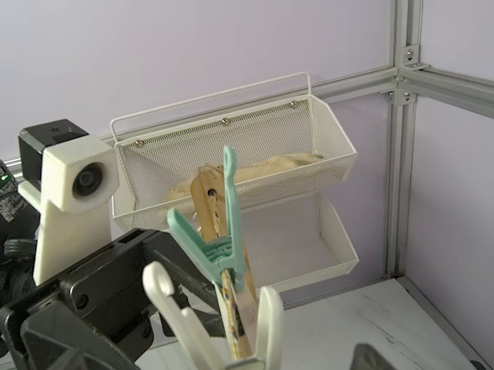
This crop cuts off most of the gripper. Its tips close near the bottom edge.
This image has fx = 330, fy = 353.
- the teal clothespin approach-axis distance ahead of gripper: 6.0 cm
